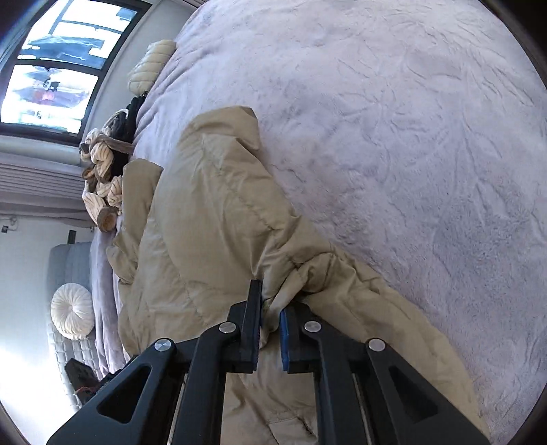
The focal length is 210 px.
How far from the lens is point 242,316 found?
87 mm

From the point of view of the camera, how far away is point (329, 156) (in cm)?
13.2

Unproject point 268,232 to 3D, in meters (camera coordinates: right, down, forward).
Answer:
(0.001, -0.001, 0.104)

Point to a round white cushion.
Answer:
[71, 312]

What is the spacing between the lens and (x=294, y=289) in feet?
0.307

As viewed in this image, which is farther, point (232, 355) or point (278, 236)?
point (278, 236)

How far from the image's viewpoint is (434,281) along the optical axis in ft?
0.272

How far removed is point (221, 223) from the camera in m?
0.122

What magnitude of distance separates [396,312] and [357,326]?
0.066 feet

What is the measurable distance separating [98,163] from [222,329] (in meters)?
0.830

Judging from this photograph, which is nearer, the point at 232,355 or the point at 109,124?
the point at 232,355

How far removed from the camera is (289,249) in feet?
0.323

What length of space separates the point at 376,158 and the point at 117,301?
0.866m

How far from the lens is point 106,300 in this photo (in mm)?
628

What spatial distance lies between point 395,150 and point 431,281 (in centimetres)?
7.6

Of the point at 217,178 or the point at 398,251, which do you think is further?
the point at 217,178

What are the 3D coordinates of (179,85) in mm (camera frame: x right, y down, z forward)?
(-203, -348, 375)

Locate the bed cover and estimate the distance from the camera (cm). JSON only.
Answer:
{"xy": [409, 137], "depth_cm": 9.3}

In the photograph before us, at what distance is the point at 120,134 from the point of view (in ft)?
1.915
